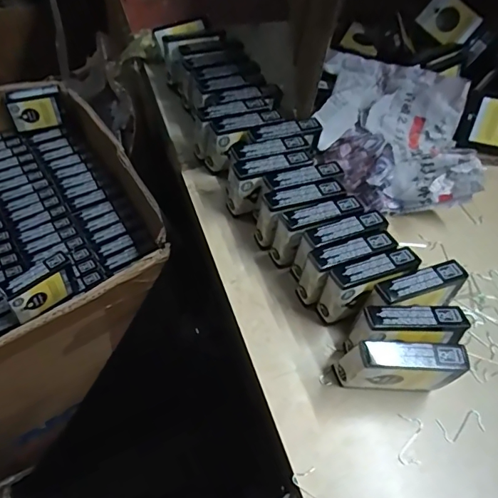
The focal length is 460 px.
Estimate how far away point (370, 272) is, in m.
0.370
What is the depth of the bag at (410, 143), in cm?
49.3
